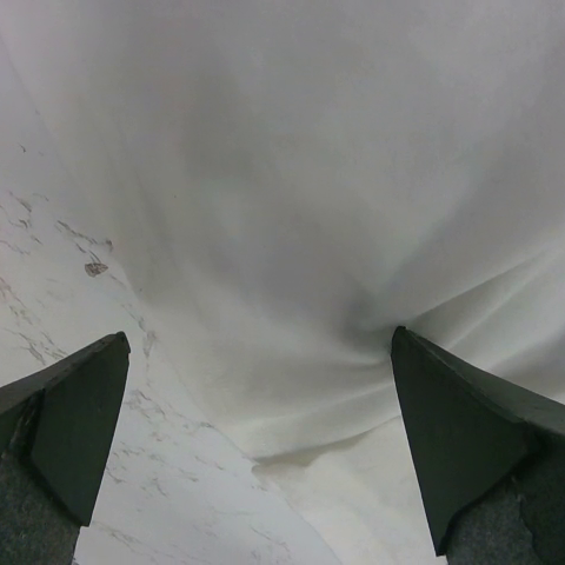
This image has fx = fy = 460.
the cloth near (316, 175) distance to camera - 13 centimetres
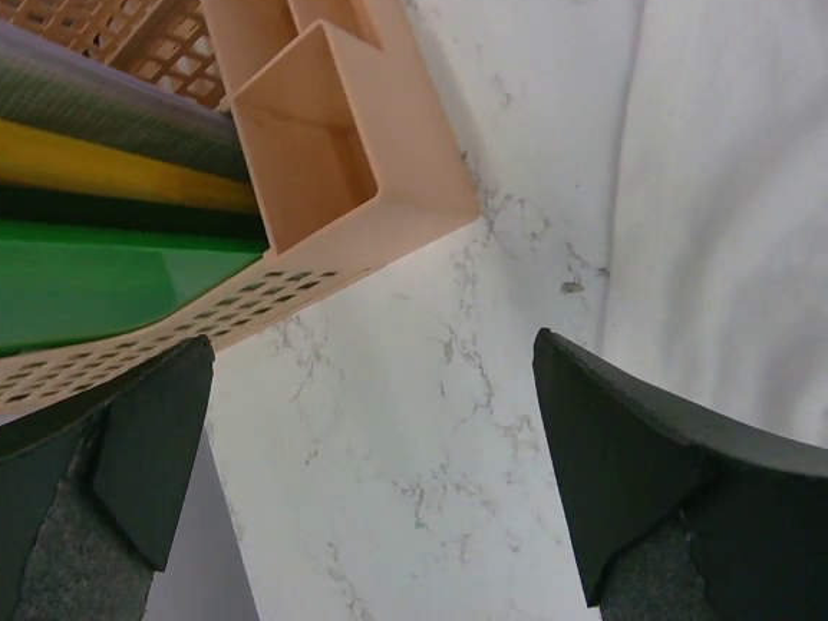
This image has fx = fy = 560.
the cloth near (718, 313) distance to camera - 23 centimetres
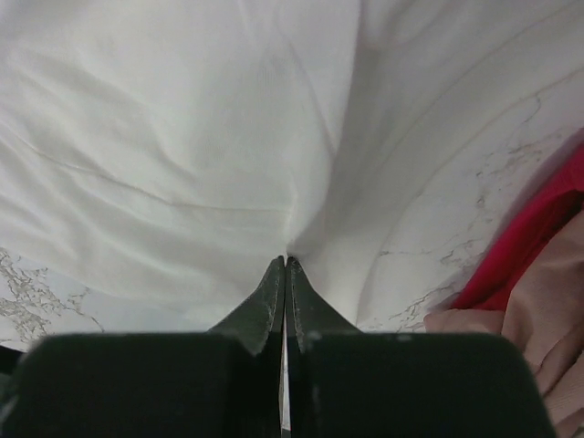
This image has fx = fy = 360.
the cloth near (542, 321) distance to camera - 13 centimetres
